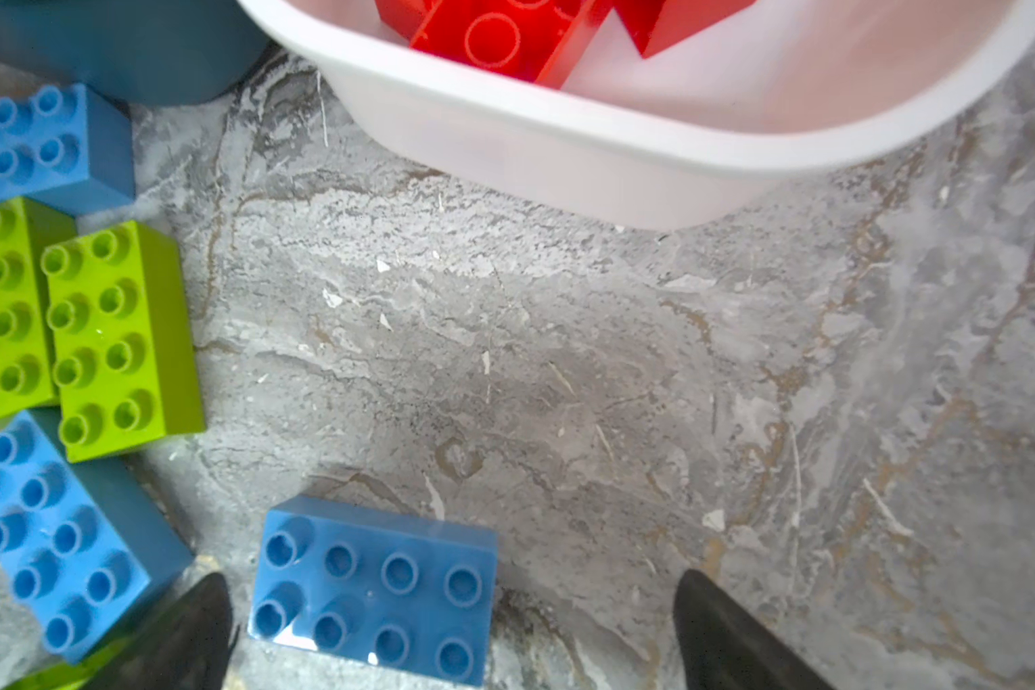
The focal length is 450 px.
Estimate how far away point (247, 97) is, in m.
0.162
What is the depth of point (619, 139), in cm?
7.8
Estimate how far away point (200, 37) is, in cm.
13.2
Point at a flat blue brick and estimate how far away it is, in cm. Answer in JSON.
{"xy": [375, 587], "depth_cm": 11.8}
